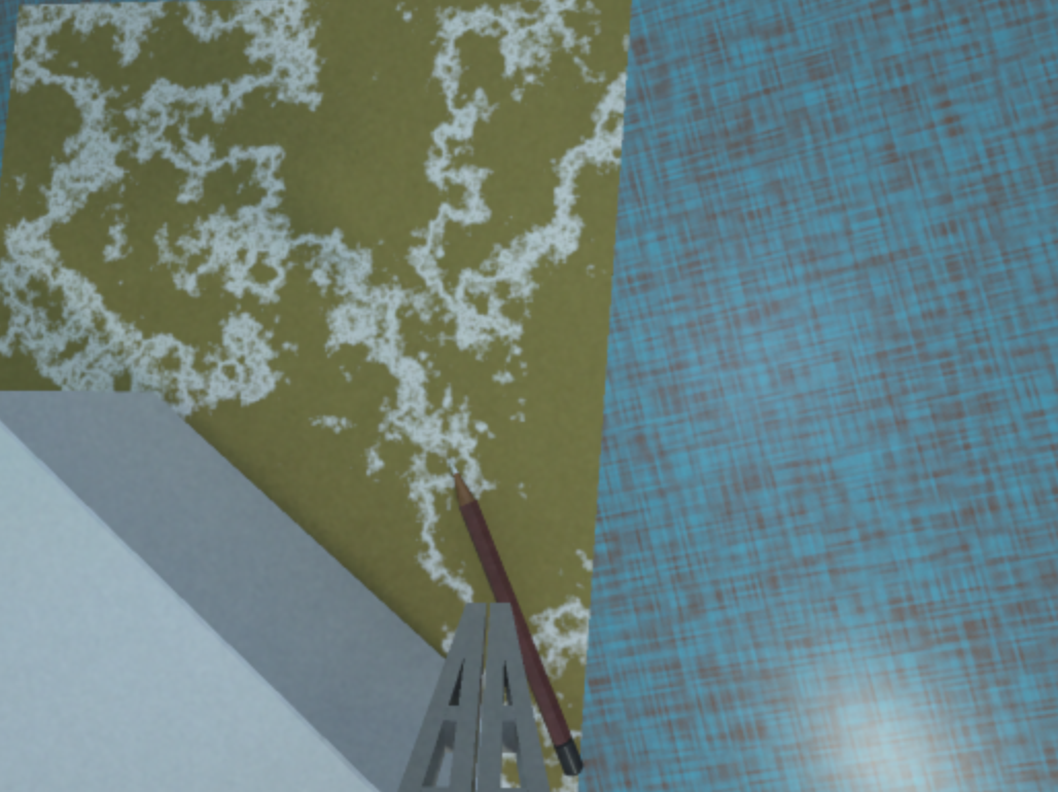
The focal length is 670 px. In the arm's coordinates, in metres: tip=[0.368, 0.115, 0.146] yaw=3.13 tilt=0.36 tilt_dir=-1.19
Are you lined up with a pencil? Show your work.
Pencil: pixel (530, 651)
Spot straight below the gripper: (549, 511)
Gap right in the picture ≈ -0.006 m
Gap up in the picture ≈ -0.048 m
Picture right, in the arm's axes = (cos(yaw), sin(yaw)) = (cos(3.13), sin(3.13)) = (-1.000, 0.012)
Picture up, in the arm's axes = (-sin(yaw), cos(yaw)) = (-0.012, -1.000)
Move = gap right * picture right + gap up * picture up = -0.006 * (-1.000, 0.012) + (-0.048) * (-0.012, -1.000) = (0.007, 0.048) m
Goal = tip + move = (0.368, 0.115) + (0.007, 0.048) = (0.375, 0.163) m
Distance to move = sqrt(0.007^2 + 0.048^2) = 0.049 m
Lined up (within 0.02 m)? 0.049 >= 0.02, so no
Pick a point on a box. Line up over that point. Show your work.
Box: pixel (120, 669)
Spot straight below the gripper: (549, 511)
Gap right in the picture ≈ -0.109 m
Gap up in the picture ≈ -0.032 m
Picture right, in the arm's axes = (cos(yaw), sin(yaw)) = (cos(3.13), sin(3.13)) = (-1.000, 0.012)
Picture up, in the arm's axes = (-sin(yaw), cos(yaw)) = (-0.012, -1.000)
Move = gap right * picture right + gap up * picture up = -0.109 * (-1.000, 0.012) + (-0.032) * (-0.012, -1.000) = (0.109, 0.031) m
Goal = tip + move = (0.368, 0.115) + (0.109, 0.031) = (0.477, 0.146) m
Distance to move = sqrt(0.109^2 + 0.031^2) = 0.113 m
Lined up before the move (within 0.02 m)? 0.113 >= 0.02, so no
